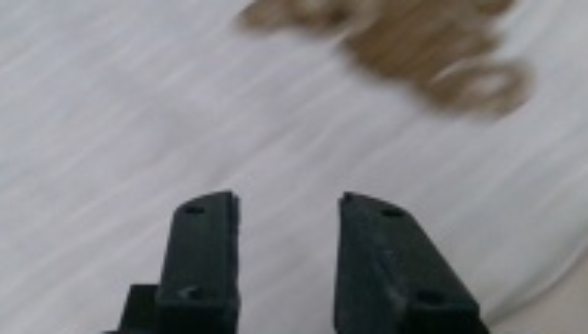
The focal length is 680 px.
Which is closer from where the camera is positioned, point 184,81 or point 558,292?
point 558,292

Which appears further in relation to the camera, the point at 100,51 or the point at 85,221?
the point at 100,51

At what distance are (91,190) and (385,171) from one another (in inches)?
2.82

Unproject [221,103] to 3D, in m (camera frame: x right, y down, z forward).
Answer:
(-0.019, -0.016, 0.175)

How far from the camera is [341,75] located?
18.1 cm

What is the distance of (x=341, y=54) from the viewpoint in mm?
185

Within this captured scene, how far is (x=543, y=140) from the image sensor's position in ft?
0.57

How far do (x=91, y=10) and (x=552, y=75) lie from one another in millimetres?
126

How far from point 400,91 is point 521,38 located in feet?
0.12

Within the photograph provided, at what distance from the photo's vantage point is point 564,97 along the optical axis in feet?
0.59

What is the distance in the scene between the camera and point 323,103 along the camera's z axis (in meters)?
0.18

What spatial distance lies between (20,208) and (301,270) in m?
0.07

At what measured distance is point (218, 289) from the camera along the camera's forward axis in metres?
0.08

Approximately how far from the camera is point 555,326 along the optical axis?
0.15m

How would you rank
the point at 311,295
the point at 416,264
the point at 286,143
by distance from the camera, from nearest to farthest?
the point at 416,264, the point at 311,295, the point at 286,143

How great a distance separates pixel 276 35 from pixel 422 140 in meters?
0.05

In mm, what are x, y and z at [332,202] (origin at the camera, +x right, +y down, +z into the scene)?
(9, 9, 162)

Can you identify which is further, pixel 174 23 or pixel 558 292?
pixel 174 23

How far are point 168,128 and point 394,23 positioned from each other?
0.07 m

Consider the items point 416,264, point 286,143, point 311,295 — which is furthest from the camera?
point 286,143

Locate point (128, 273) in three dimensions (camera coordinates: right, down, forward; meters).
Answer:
(-0.038, 0.024, 0.149)

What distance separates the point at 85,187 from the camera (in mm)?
160

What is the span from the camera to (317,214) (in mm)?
160
